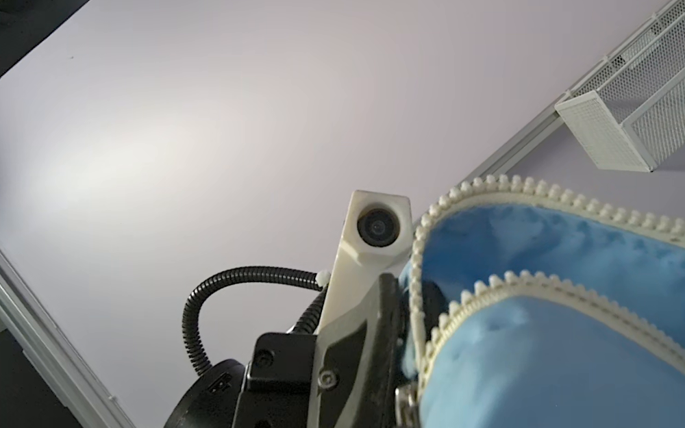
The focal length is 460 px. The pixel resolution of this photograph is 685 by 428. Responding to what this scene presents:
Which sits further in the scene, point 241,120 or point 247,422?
point 241,120

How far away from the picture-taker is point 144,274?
2.382 ft

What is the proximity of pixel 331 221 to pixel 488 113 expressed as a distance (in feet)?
0.857

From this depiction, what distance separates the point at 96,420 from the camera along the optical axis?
0.733 meters

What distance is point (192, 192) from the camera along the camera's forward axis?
70.5 centimetres

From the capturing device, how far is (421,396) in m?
0.097

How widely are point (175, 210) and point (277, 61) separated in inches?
9.73

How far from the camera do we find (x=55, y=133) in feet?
2.431

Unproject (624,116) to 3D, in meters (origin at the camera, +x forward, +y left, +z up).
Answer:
(0.434, -0.294, 0.096)

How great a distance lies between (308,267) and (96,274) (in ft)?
1.012

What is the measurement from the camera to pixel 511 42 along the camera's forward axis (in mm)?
600

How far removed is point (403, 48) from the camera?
63.1 cm

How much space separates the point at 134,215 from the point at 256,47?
0.935 ft

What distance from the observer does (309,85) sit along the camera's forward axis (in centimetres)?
66.2

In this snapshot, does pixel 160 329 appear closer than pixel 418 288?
No

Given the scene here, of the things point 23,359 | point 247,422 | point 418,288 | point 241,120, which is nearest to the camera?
point 418,288

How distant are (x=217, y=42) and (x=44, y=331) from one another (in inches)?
17.84

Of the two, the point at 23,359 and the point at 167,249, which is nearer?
the point at 167,249

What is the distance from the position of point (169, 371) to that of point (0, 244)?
0.299 meters

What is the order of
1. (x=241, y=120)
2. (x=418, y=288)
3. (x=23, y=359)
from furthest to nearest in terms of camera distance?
(x=23, y=359) > (x=241, y=120) > (x=418, y=288)

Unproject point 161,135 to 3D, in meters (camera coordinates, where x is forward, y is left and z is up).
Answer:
(0.710, 0.250, 0.107)

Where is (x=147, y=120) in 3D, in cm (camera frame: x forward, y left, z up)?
(71.3, 26.9, 12.7)

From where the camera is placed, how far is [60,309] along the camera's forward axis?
2.474 ft
